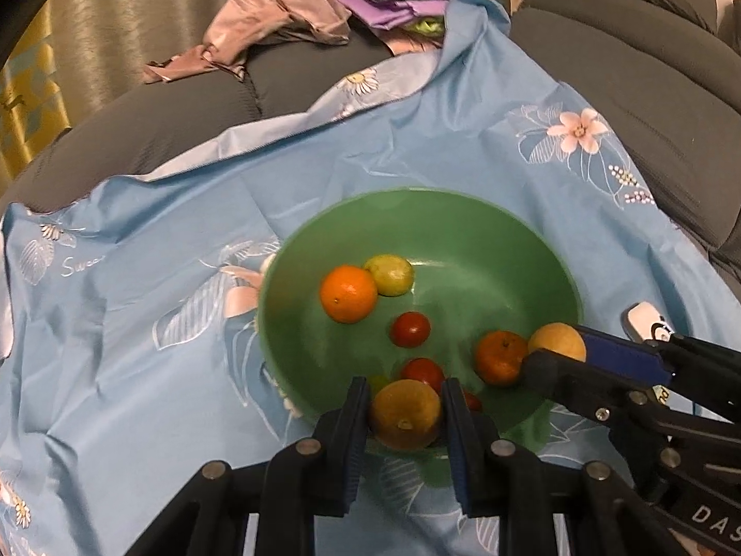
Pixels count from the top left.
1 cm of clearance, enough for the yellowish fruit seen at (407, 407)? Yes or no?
No

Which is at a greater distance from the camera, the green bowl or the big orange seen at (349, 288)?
The green bowl

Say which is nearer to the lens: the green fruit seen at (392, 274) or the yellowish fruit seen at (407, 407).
The yellowish fruit

